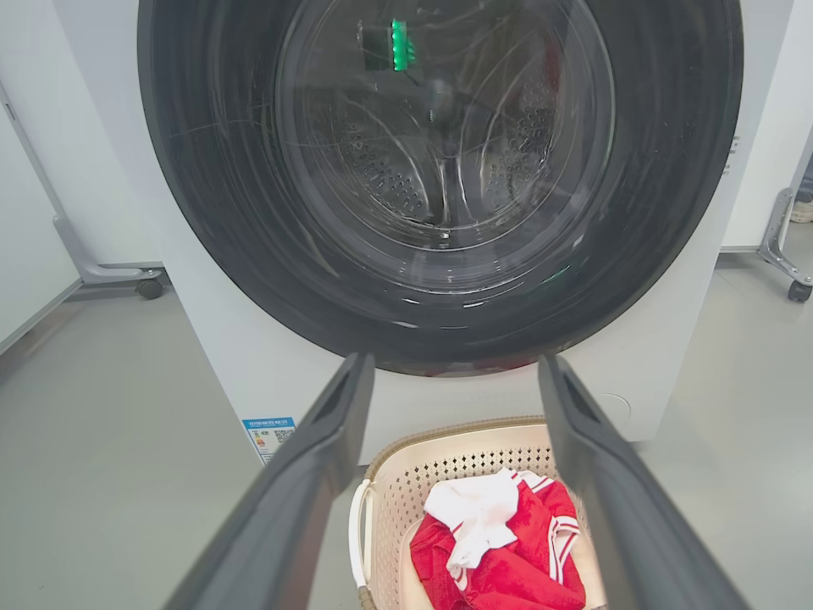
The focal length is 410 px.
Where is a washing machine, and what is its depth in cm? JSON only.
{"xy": [428, 170], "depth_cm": 40.1}
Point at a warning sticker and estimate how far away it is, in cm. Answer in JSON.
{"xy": [270, 430], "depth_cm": 52.2}
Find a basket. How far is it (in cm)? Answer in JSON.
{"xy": [458, 451], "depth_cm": 49.1}
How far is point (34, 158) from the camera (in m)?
0.782
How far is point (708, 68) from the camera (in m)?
0.299
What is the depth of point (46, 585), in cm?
46.4
